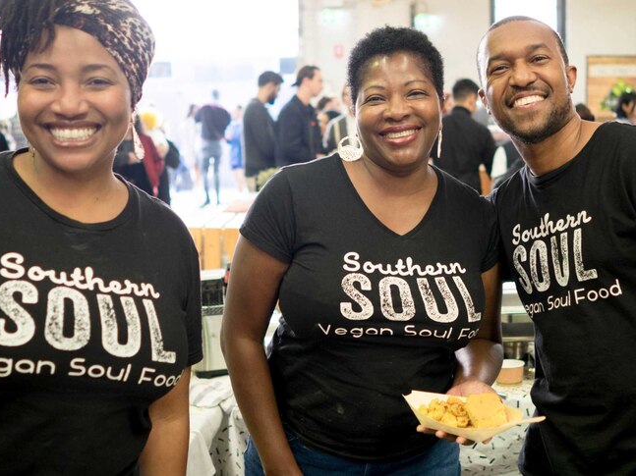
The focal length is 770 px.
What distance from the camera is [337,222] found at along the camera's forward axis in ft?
5.52

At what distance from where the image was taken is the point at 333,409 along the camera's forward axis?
1.67 m

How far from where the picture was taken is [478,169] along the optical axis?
19.5 feet

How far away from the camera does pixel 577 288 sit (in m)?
1.56

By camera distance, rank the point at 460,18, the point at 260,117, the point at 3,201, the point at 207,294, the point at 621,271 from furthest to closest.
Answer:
1. the point at 460,18
2. the point at 260,117
3. the point at 207,294
4. the point at 621,271
5. the point at 3,201

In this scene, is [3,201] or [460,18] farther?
[460,18]

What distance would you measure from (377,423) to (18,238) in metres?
0.84

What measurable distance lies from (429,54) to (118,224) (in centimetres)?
82

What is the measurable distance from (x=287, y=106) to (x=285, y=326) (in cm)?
543

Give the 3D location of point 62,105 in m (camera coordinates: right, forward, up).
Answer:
(-0.42, 1.27, 0.22)

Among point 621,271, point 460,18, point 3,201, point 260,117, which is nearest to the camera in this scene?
point 3,201

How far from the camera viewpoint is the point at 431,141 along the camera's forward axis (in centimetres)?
174

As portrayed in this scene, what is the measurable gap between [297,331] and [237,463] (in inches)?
36.2

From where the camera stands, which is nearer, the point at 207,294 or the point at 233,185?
the point at 207,294

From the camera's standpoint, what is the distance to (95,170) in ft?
4.49

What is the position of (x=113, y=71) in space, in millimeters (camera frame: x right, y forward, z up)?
(-352, 1325, 287)

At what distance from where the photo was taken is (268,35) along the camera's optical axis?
12026mm

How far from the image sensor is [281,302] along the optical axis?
170 centimetres

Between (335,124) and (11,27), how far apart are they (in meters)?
5.89

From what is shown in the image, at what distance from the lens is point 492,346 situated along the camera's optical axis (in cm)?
184

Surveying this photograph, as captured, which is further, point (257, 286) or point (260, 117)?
point (260, 117)

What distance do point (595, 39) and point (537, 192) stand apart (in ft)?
40.0

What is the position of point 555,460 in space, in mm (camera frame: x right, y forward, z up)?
(507, 1641, -476)
